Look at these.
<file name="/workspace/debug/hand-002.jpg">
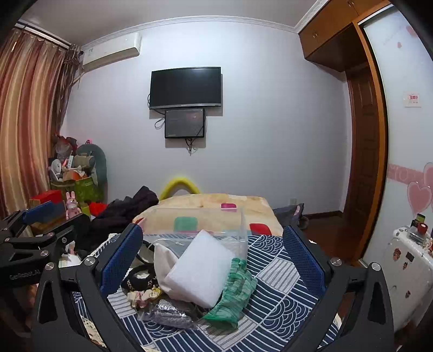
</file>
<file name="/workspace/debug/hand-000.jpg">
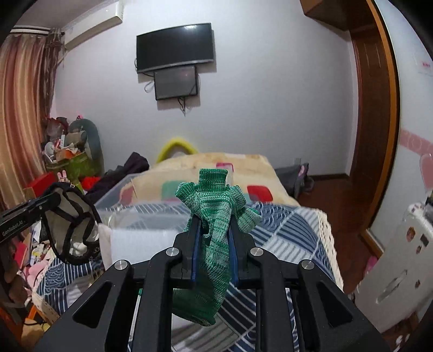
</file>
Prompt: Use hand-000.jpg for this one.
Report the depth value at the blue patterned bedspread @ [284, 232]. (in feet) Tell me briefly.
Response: About 0.8 ft.

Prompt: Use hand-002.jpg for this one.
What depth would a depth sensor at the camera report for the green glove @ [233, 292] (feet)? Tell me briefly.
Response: 0.7 ft, roughly.

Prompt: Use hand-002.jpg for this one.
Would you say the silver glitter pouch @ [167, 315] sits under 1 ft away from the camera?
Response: yes

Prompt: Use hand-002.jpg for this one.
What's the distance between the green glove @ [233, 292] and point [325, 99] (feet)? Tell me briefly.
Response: Straight line: 7.4 ft.

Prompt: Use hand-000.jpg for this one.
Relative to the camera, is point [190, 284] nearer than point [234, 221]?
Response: yes

